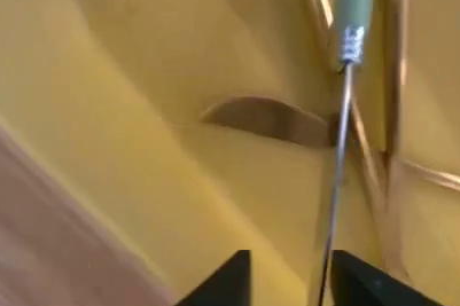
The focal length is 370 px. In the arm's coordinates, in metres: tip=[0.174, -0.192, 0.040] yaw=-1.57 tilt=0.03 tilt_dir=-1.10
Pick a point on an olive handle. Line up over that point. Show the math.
Olive handle: pixel (353, 10)
Going straight down, the gripper lands at: (280, 201)
Error right in the image ≈ 0.024 m
Error up in the image ≈ 0.073 m
Image right, in the arm's axes = (cos(yaw), sin(yaw)) = (cos(-1.57), sin(-1.57)) = (0.001, -1.000)
Image up, in the arm's axes = (-sin(yaw), cos(yaw)) = (1.000, 0.001)
Move = error right × image right + error up × image up = 0.024 × (0.001, -1.000) + 0.073 × (1.000, 0.001) = (0.073, -0.024) m
New position = tip + move = (0.174, -0.192) + (0.073, -0.024) = (0.247, -0.216) m
Length of the move = √(0.073² + (-0.024)²) = 0.077 m
Lined up already (within 0.02 m)? 0.077 ≥ 0.02, so no
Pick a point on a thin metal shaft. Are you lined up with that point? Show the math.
Thin metal shaft: pixel (340, 162)
Going straight down, the gripper lands at: (280, 201)
Error right in the image ≈ 0.024 m
Error up in the image ≈ 0.017 m
Image right, in the arm's axes = (cos(yaw), sin(yaw)) = (cos(-1.57), sin(-1.57)) = (0.001, -1.000)
Image up, in the arm's axes = (-sin(yaw), cos(yaw)) = (1.000, 0.001)
Move = error right × image right + error up × image up = 0.024 × (0.001, -1.000) + 0.017 × (1.000, 0.001) = (0.017, -0.024) m
New position = tip + move = (0.174, -0.192) + (0.017, -0.024) = (0.191, -0.216) m
Length of the move = √(0.017² + (-0.024)²) = 0.029 m
Lined up (within 0.02 m)? 0.029 ≥ 0.02, so no
